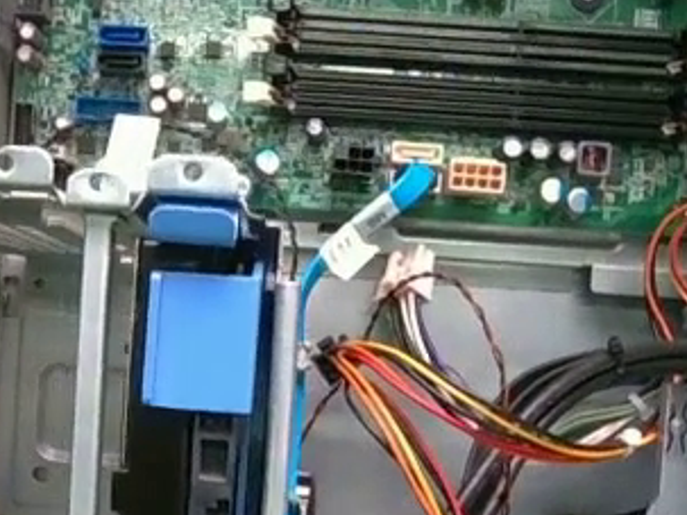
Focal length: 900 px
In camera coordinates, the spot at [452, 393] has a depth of 25.0 centimeters.
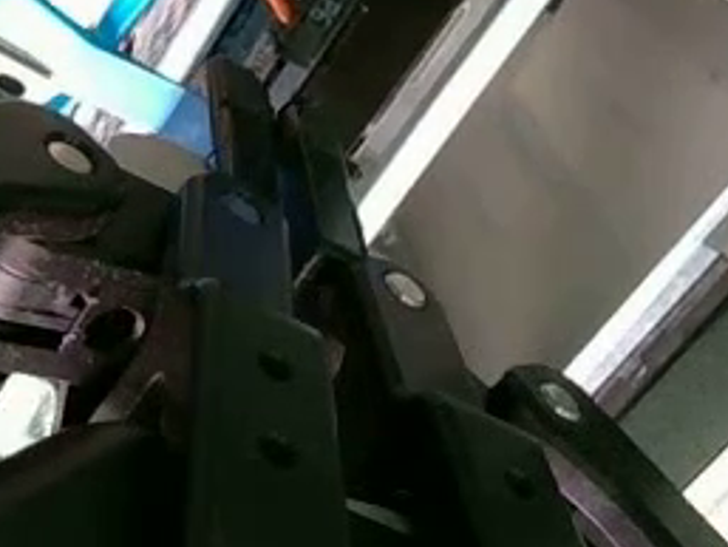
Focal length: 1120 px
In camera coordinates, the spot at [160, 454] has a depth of 8.9 centimeters.
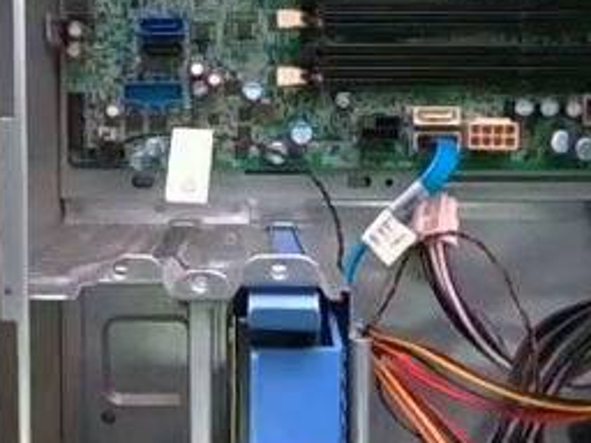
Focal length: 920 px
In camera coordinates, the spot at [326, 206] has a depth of 35.4 centimeters.
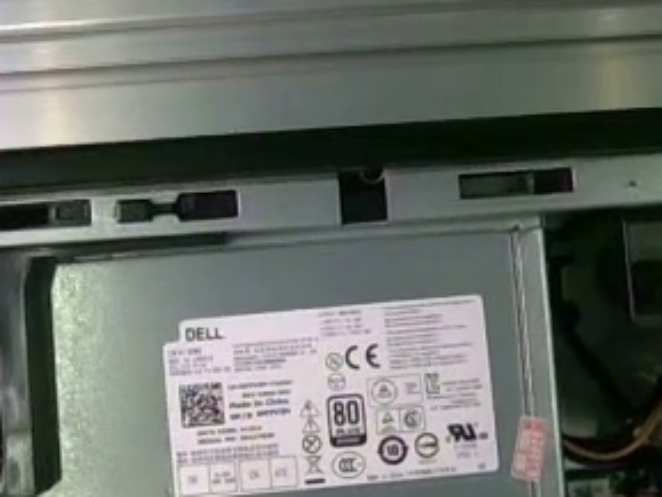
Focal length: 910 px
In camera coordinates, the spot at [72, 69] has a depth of 37.9 centimeters.
